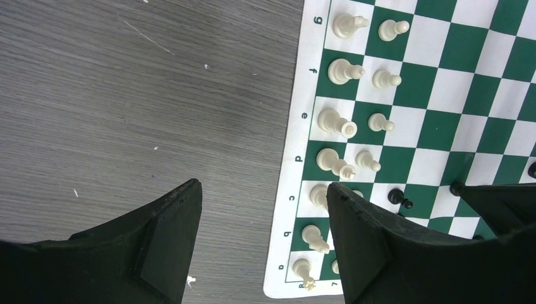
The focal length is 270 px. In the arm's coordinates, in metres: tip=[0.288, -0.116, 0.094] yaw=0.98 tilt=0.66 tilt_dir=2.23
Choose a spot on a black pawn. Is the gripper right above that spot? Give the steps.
Black pawn: pixel (395, 196)
Where the gripper would land: (241, 151)
Error right in the picture ≈ 0.150 m
Error up in the picture ≈ -0.053 m
Picture right, in the arm's axes = (cos(yaw), sin(yaw)) = (cos(0.98), sin(0.98)) = (0.557, 0.830)
Picture up, in the arm's axes = (-sin(yaw), cos(yaw)) = (-0.830, 0.557)
Move = error right · picture right + error up · picture up = 0.150 · (0.557, 0.830) + (-0.053) · (-0.830, 0.557) = (0.128, 0.095) m
New position = tip + move = (0.288, -0.116) + (0.128, 0.095) = (0.416, -0.021) m
Length of the move = √(0.128² + 0.095²) = 0.159 m
Lined up (within 0.02 m)? 0.159 ≥ 0.02, so no
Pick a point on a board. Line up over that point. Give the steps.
Board: pixel (460, 104)
Where the gripper would land: (241, 151)
Error right in the picture ≈ 0.208 m
Error up in the picture ≈ 0.035 m
Picture right, in the arm's axes = (cos(yaw), sin(yaw)) = (cos(0.98), sin(0.98)) = (0.557, 0.830)
Picture up, in the arm's axes = (-sin(yaw), cos(yaw)) = (-0.830, 0.557)
Move = error right · picture right + error up · picture up = 0.208 · (0.557, 0.830) + 0.035 · (-0.830, 0.557) = (0.087, 0.192) m
New position = tip + move = (0.288, -0.116) + (0.087, 0.192) = (0.375, 0.076) m
Length of the move = √(0.087² + 0.192²) = 0.211 m
Lined up before the move (within 0.02 m)? 0.211 ≥ 0.02, so no
